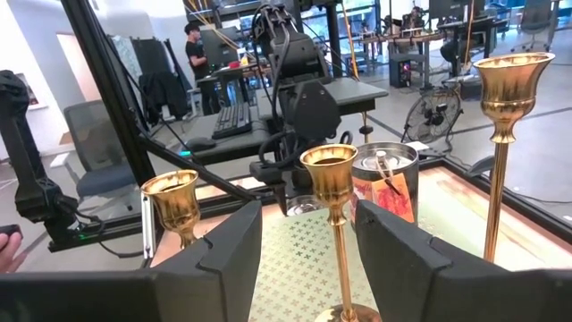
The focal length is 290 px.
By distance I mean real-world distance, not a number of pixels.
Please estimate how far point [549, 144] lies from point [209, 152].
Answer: 2939 mm
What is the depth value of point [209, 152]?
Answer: 1005 mm
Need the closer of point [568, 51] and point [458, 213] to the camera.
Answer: Point [458, 213]
